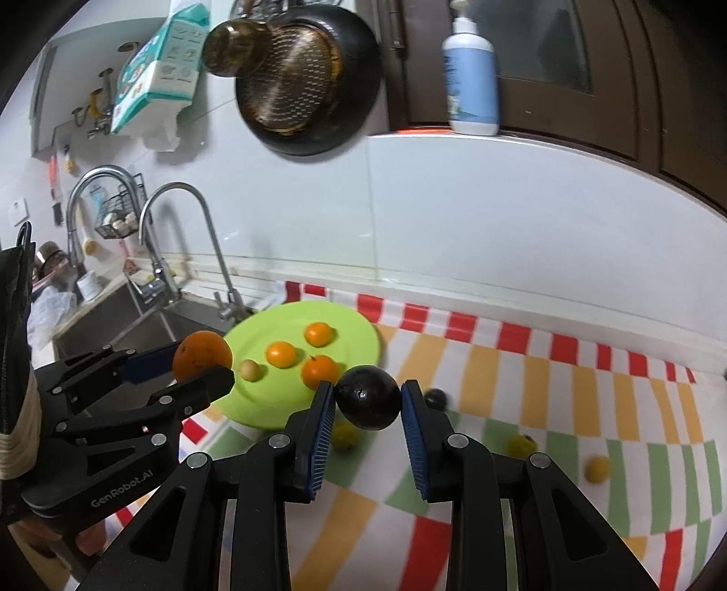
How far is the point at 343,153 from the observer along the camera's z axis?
0.319m

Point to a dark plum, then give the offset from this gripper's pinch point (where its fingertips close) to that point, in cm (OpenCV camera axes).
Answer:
(368, 398), offset (-0.1, -0.2, -1.8)

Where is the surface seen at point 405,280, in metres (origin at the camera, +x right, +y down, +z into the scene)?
(0.053, -0.046, 0.392)

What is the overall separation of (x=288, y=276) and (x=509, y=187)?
364 mm

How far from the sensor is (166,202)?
52.4cm

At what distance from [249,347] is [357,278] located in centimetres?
18.8

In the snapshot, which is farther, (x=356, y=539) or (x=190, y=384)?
(x=356, y=539)

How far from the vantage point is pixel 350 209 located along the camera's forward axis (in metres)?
0.364

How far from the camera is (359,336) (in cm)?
35.1

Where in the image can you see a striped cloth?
(545,409)

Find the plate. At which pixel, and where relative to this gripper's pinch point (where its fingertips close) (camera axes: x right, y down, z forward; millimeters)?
[282, 318], offset (-127, -28, 271)

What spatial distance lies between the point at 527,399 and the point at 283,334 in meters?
0.323

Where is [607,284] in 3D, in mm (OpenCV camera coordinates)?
(309, -37, 262)

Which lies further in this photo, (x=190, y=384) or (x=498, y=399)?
(x=498, y=399)

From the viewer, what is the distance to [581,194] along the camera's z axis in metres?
0.225

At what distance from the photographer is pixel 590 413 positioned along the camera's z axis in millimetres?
225

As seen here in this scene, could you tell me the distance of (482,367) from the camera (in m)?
0.310

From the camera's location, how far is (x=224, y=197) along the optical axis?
441 mm

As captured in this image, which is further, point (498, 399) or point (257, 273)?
point (257, 273)

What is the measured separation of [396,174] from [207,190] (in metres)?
0.380

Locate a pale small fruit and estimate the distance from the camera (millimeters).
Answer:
(250, 369), 302 millimeters
